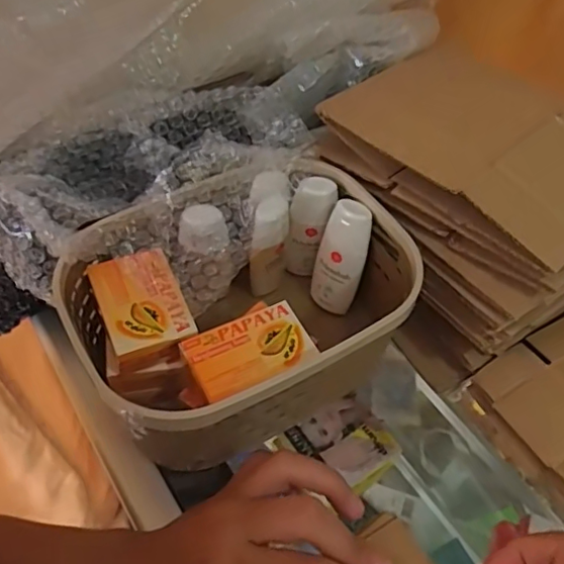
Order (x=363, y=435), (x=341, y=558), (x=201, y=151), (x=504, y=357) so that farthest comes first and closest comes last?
(x=363, y=435), (x=504, y=357), (x=201, y=151), (x=341, y=558)

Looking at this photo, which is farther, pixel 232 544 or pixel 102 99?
pixel 102 99

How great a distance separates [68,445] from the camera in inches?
38.15

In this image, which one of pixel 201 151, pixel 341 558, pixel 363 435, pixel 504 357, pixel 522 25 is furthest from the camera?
pixel 522 25

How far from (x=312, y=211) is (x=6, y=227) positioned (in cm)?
20.7

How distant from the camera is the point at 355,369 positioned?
382 mm

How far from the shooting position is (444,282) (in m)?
0.394

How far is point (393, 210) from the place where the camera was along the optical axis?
1.346ft

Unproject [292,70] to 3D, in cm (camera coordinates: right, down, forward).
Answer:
(0.8, -16.6, 45.2)

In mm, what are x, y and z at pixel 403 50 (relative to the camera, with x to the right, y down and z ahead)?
(96, -182, 452)

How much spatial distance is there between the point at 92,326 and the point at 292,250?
162 millimetres

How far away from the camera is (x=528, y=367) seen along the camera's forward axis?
405mm

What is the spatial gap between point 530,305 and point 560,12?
42.6cm

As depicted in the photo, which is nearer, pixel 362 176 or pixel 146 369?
pixel 146 369

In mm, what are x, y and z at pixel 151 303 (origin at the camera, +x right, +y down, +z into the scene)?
(-83, 14, 366)

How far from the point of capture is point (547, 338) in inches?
16.31

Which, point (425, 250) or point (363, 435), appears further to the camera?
point (363, 435)

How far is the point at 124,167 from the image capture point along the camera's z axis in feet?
1.434

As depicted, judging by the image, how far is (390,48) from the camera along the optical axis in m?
0.451

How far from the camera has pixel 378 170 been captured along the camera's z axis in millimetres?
409

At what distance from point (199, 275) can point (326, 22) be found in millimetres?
213

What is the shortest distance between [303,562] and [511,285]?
0.713 feet

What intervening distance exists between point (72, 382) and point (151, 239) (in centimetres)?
14.7
